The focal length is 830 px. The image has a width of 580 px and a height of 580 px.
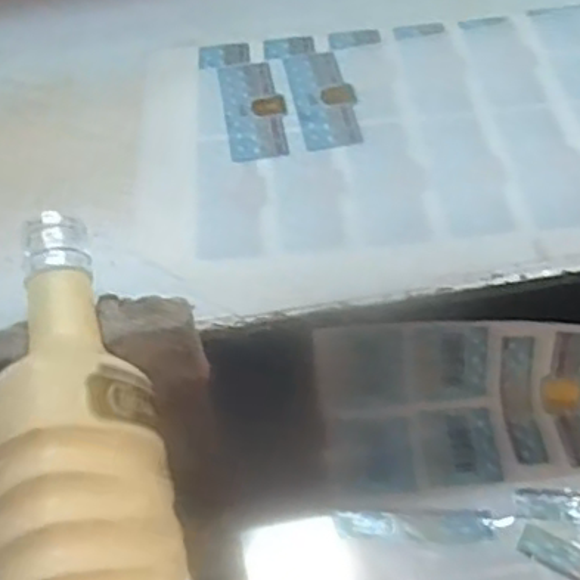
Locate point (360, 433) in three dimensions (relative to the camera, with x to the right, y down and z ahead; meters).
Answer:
(0.041, 0.083, 0.480)

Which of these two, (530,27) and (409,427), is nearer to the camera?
(409,427)

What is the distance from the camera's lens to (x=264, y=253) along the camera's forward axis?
43.3cm

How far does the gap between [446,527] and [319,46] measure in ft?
1.029

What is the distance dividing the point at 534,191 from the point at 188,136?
20.2 cm

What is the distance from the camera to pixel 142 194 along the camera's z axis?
47.1cm

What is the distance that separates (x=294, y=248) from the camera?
1.418 feet

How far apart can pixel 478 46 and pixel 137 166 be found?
22.9cm

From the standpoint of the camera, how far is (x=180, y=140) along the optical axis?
0.497 metres

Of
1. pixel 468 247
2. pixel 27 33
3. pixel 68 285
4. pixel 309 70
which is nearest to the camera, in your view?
pixel 68 285

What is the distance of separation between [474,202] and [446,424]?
135 mm

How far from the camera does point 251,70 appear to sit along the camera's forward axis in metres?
0.541

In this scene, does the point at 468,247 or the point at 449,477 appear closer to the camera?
the point at 468,247

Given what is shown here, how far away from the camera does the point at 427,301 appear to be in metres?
0.407

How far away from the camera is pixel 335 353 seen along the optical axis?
473mm

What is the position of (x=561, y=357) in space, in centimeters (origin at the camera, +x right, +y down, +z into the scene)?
(15.7, 3.9, 48.7)

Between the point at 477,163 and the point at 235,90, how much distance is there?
0.162 metres

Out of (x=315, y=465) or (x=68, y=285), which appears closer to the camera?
(x=68, y=285)

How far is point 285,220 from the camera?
447mm

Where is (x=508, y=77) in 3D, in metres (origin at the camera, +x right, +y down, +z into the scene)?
(0.131, -0.128, 0.508)

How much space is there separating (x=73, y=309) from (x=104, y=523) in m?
0.102

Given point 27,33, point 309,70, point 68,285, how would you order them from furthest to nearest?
point 27,33 → point 309,70 → point 68,285

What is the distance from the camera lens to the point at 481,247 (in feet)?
1.379
